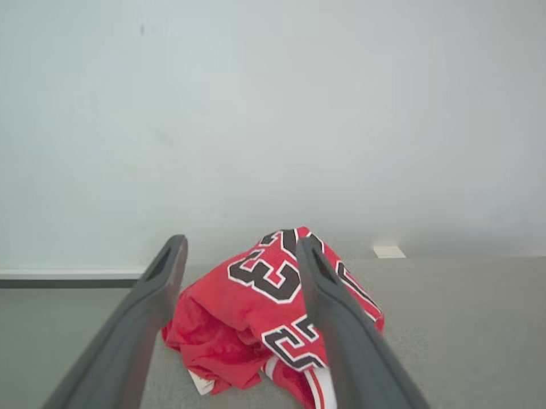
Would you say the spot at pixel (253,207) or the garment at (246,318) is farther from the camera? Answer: Looks like the spot at pixel (253,207).
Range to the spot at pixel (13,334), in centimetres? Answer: Estimated at 50.1 centimetres.
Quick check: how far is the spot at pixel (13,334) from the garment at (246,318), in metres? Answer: The distance is about 0.620 metres.
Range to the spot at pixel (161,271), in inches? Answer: It's roughly 3.3 inches from the lens.
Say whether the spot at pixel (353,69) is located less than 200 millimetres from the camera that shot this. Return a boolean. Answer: false
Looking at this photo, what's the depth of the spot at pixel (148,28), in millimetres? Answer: 356 millimetres or so.
